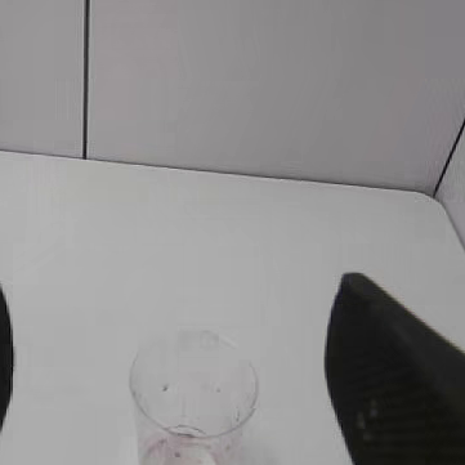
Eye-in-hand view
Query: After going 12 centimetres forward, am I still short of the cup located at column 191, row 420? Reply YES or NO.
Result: YES
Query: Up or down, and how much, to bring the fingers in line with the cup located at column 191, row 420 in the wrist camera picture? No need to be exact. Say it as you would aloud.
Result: down: twenty-four centimetres
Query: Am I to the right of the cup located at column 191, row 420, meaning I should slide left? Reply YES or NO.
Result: NO
